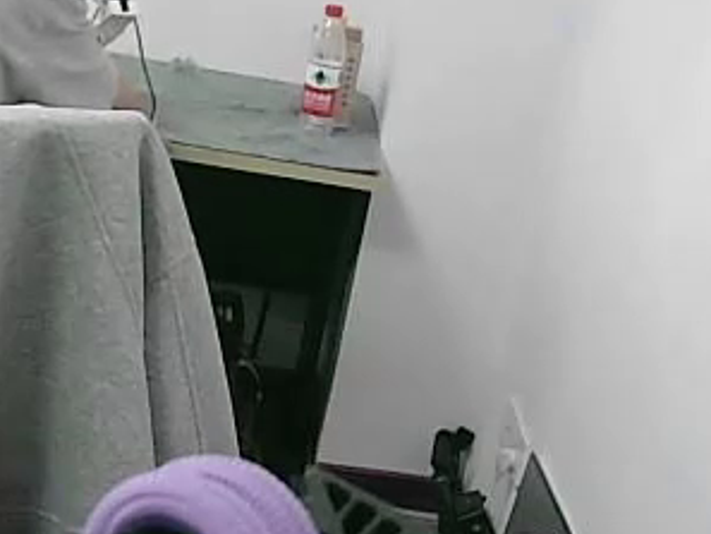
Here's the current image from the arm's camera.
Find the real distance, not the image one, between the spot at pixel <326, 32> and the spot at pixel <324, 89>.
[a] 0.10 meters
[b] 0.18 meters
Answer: [a] 0.10 meters
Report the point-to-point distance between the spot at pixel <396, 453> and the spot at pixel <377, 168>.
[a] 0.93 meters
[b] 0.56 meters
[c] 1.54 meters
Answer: [b] 0.56 meters
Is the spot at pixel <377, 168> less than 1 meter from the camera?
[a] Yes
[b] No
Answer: [b] No
